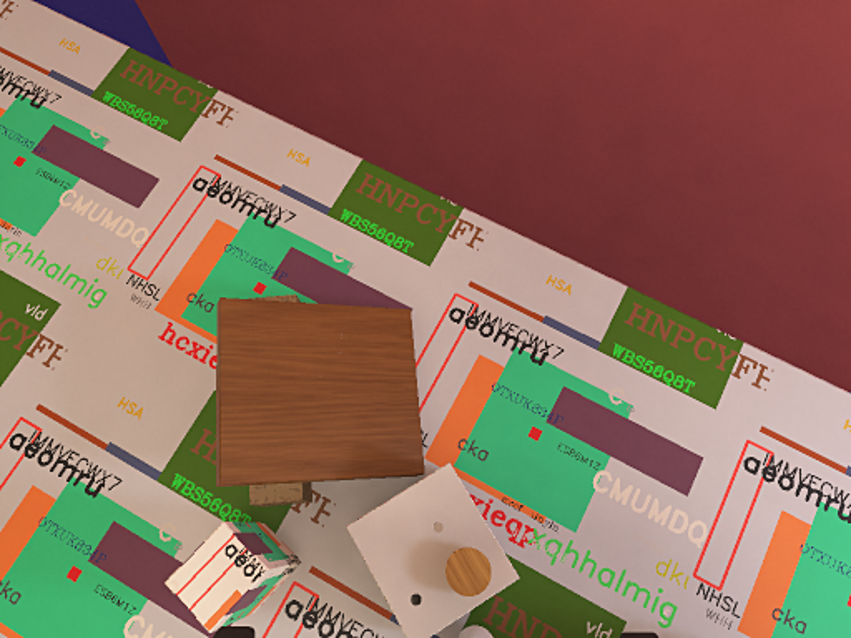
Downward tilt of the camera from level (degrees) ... 73
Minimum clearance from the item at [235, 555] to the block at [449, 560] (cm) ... 4.1
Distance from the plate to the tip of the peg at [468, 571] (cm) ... 1.2
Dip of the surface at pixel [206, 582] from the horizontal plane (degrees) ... 0
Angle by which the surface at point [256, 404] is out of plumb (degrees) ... 64
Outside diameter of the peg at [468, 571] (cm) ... 2.5
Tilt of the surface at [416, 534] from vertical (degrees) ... 90
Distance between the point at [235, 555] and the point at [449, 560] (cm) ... 11.3
